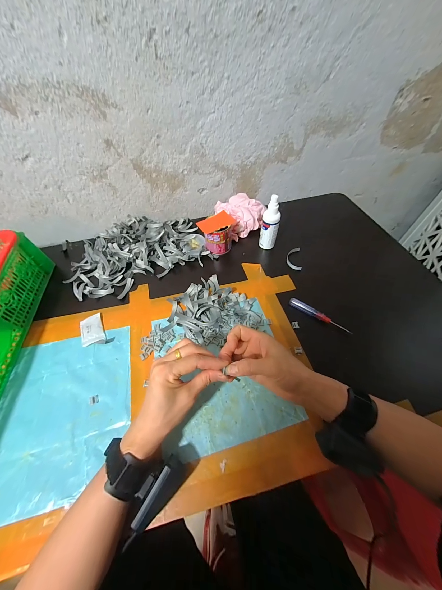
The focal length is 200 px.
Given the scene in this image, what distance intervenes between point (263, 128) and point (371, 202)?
508 mm

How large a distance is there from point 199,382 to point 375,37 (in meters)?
0.702

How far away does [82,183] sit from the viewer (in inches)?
18.58

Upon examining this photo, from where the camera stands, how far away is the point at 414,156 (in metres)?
0.628

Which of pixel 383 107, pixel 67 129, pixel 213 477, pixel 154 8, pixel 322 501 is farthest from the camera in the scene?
pixel 322 501

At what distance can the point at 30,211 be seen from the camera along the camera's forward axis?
1.594ft

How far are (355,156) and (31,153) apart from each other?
783mm

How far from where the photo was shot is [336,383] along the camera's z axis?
0.273 meters

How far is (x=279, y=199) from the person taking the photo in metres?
0.622

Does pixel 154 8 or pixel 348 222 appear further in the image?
pixel 348 222

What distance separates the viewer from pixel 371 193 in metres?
0.694

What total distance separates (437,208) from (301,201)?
0.447 m

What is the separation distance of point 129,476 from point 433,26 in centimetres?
90.9

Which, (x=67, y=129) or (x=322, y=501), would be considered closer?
(x=67, y=129)

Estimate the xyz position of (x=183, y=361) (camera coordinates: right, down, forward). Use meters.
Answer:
(-0.045, 0.080, 0.248)

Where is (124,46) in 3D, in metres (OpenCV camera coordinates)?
(-0.157, -0.404, 0.332)

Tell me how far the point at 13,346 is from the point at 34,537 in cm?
29.4

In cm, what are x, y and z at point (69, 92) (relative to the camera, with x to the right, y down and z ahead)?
(-26.4, -35.1, 35.6)

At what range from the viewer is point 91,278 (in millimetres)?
486

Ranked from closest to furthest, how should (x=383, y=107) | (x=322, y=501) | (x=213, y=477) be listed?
1. (x=213, y=477)
2. (x=383, y=107)
3. (x=322, y=501)

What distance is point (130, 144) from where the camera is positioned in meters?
0.435

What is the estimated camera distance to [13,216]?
1.599 feet

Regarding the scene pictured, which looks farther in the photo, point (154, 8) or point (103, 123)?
point (103, 123)
